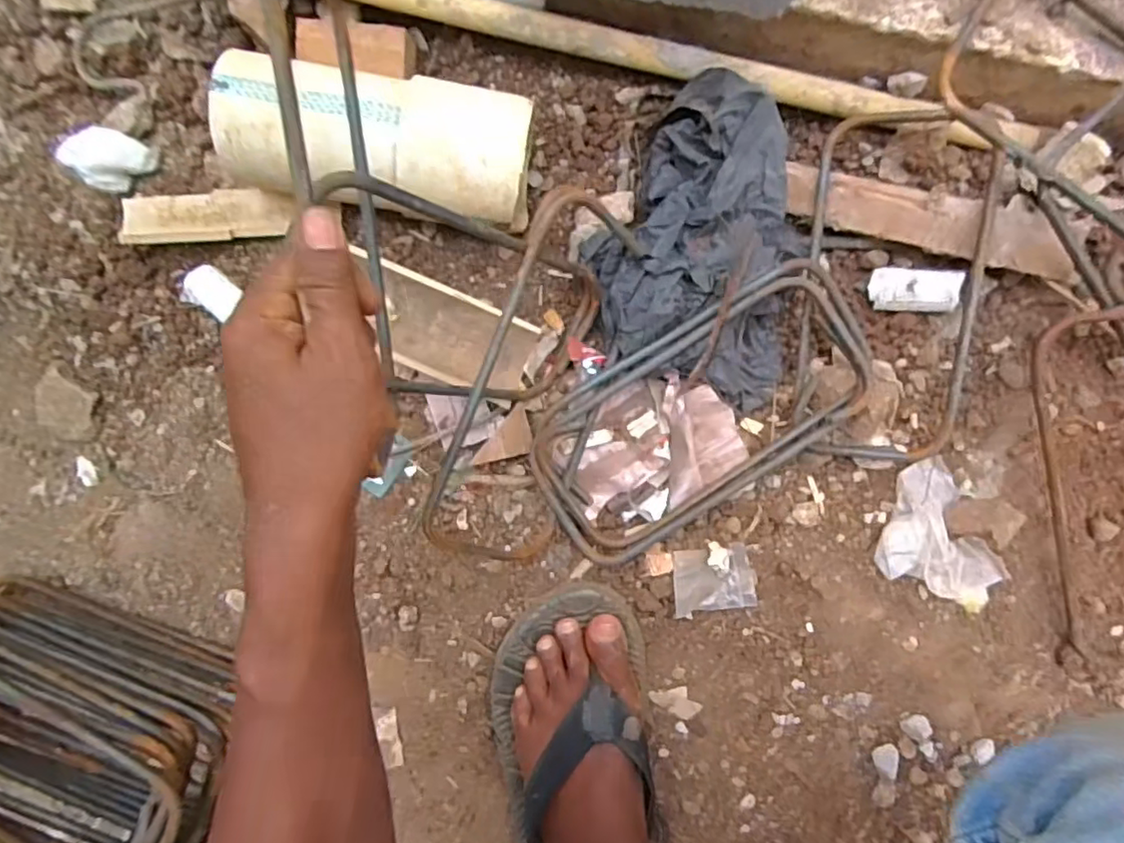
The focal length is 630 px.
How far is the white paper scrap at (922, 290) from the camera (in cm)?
47.5
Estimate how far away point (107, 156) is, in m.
0.45
